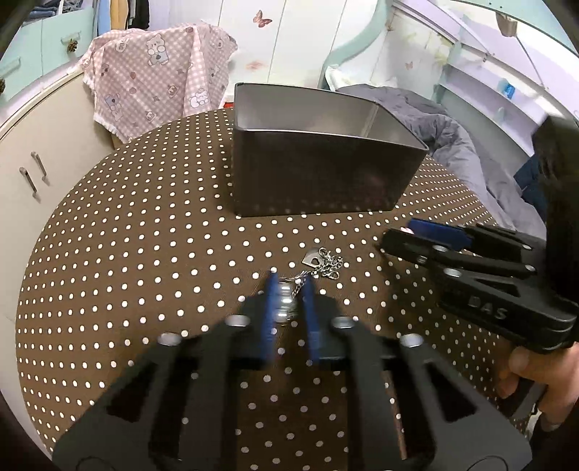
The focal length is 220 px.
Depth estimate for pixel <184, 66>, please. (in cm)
58.8 cm
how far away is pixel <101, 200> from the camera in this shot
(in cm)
13.6 cm
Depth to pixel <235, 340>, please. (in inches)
2.7 in
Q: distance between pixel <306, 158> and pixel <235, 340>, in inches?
4.0 in
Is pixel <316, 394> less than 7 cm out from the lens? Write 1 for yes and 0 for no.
0
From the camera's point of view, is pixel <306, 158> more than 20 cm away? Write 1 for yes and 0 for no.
0
